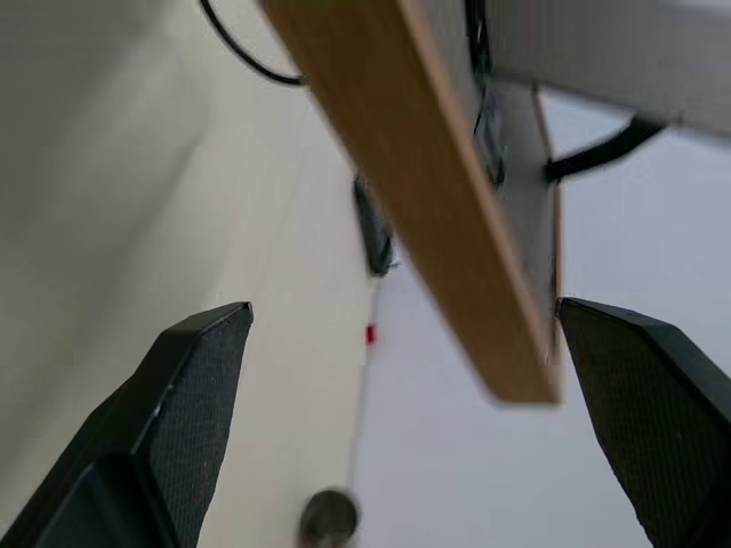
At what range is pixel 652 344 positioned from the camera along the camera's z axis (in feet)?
0.24

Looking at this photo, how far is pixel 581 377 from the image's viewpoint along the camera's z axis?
0.10m

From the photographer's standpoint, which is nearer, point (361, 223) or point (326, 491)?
point (326, 491)

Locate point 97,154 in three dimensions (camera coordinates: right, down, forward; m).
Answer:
(-0.125, -0.057, 0.212)

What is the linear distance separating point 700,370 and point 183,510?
81mm

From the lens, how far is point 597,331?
0.09 m

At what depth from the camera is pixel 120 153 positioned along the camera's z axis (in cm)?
22.6

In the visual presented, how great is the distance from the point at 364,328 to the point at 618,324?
0.59m

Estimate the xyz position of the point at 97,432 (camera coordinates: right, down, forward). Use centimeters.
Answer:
(-3.5, 2.1, 5.9)

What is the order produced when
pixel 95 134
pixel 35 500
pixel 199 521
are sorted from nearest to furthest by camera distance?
pixel 35 500 → pixel 199 521 → pixel 95 134

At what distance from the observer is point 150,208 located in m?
0.24

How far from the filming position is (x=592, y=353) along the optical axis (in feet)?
0.30

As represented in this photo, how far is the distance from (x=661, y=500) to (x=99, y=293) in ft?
0.71

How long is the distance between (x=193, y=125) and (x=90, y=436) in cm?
26.3

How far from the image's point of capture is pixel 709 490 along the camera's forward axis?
61mm

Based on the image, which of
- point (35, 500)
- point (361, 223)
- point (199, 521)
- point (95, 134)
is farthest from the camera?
point (361, 223)

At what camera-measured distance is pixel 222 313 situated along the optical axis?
0.09 meters

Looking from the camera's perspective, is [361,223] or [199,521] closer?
[199,521]

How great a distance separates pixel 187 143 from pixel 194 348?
24.0cm

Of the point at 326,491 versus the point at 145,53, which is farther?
the point at 326,491

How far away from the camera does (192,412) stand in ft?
0.23

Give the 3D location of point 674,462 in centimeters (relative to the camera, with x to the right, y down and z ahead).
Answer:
(4.7, 2.8, 6.6)

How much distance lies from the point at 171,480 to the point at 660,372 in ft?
0.25
